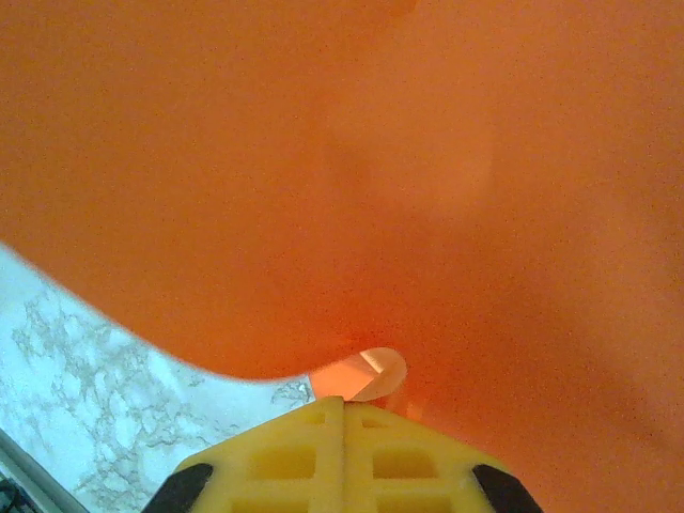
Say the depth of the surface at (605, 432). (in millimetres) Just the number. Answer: 134
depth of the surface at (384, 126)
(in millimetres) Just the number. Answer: 163
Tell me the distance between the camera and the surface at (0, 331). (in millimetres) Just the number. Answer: 472
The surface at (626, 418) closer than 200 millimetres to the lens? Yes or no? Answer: yes
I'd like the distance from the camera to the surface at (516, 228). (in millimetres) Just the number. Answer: 144
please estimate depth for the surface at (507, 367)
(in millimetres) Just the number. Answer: 149
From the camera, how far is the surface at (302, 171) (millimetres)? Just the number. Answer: 174
